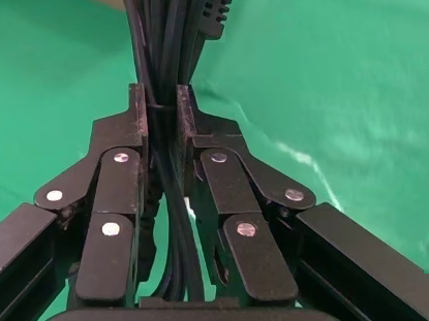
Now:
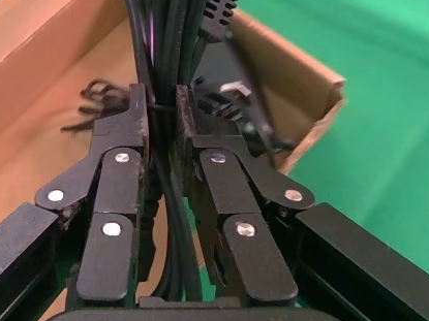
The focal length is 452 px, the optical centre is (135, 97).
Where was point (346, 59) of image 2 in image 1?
out of view
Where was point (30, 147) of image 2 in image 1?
out of view
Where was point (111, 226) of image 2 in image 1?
on the gripper
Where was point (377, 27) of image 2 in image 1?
out of view
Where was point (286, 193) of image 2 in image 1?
on the gripper
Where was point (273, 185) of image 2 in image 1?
on the gripper
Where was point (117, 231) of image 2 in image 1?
on the gripper
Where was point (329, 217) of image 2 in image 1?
on the gripper
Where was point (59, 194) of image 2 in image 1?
on the gripper
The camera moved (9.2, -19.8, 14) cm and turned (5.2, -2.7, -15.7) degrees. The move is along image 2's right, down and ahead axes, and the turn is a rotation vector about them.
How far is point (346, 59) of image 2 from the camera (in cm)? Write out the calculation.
Same point in image 1: out of view, so can't triangulate
Depth by eye ≈ 30.8 cm
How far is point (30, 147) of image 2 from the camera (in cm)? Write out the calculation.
Same point in image 1: out of view, so can't triangulate
Depth by eye ≈ 33.4 cm
